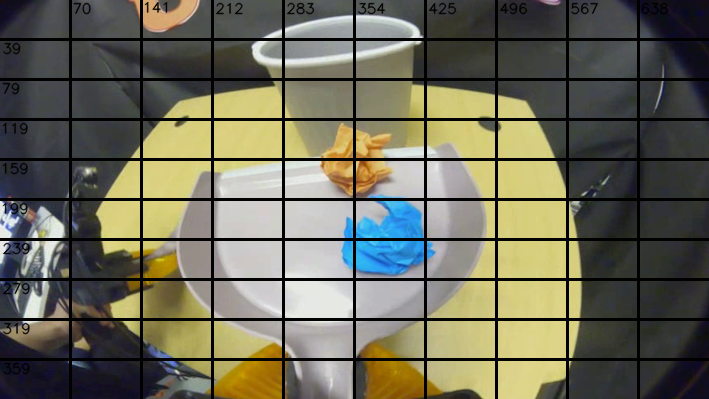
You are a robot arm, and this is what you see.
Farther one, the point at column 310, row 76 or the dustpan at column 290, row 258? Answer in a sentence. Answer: Of the point at column 310, row 76 and the dustpan at column 290, row 258, the more remote from the camera is the point at column 310, row 76.
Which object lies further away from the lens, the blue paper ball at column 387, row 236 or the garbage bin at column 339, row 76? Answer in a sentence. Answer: Between the garbage bin at column 339, row 76 and the blue paper ball at column 387, row 236, the one that lies farther from the camera is the garbage bin.
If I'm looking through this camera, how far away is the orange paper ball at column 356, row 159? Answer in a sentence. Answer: The orange paper ball at column 356, row 159 sits 0.180m from the camera.
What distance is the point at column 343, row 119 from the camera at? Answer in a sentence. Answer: The point at column 343, row 119 is at a depth of 0.343m.
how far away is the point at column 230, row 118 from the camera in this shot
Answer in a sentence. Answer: The camera depth at the point at column 230, row 118 is 0.626m.
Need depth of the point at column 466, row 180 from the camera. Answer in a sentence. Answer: Seen from the camera, the point at column 466, row 180 lies at a depth of 0.169m.
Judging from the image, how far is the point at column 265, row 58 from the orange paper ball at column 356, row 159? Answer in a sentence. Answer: The distance separating the point at column 265, row 58 and the orange paper ball at column 356, row 159 is roughly 0.229m.
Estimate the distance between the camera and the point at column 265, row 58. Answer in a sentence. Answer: In this image, the depth of the point at column 265, row 58 is roughly 0.288m.
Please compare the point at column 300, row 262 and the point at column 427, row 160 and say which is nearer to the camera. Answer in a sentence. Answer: Of the point at column 427, row 160 and the point at column 300, row 262, the one nearer the lens is the point at column 300, row 262.
